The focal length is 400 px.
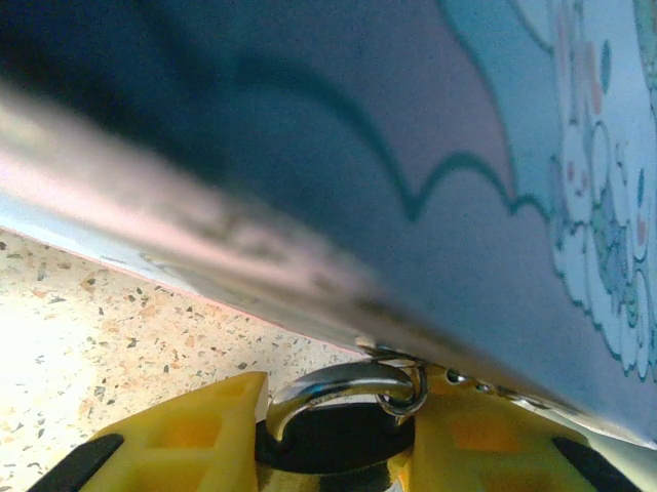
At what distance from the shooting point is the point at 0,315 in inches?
4.11

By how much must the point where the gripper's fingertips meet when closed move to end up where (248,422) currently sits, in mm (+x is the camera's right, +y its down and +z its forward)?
(-15, -4, -26)

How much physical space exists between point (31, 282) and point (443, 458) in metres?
0.110

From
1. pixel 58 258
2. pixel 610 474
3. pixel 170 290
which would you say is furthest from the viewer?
pixel 170 290

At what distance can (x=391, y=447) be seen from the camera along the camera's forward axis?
6.9 centimetres

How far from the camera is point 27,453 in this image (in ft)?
0.393

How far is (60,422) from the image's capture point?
0.123m

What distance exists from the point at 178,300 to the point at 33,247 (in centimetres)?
4.5

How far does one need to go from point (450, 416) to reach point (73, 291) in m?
0.105

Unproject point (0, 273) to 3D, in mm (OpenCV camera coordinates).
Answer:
(-84, 7, 101)

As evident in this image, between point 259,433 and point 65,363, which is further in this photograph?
point 65,363

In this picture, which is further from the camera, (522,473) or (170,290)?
(170,290)

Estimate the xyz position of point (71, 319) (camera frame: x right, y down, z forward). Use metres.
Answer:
(-0.075, 0.022, 0.115)

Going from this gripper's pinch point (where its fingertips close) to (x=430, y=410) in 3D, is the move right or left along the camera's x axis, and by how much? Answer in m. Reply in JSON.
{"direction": "right", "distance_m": 0.017}

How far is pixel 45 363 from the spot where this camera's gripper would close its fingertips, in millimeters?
86

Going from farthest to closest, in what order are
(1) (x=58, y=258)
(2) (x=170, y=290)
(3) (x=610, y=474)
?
(2) (x=170, y=290) > (1) (x=58, y=258) > (3) (x=610, y=474)

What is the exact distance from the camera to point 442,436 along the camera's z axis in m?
0.063

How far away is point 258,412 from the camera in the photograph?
0.071 metres

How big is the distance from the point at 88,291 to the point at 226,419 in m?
0.073

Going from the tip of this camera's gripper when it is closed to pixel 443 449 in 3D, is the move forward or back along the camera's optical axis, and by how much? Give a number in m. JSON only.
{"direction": "back", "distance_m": 0.034}

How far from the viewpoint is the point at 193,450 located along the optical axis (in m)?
0.061

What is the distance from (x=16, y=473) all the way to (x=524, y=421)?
0.143 meters

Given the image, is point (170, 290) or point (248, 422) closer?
point (248, 422)

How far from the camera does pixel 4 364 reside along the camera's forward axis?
0.108 metres

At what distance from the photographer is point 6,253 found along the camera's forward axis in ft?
0.331

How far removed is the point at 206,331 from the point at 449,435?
0.104m

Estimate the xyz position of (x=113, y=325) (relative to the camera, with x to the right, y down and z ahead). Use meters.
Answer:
(-0.067, 0.025, 0.124)
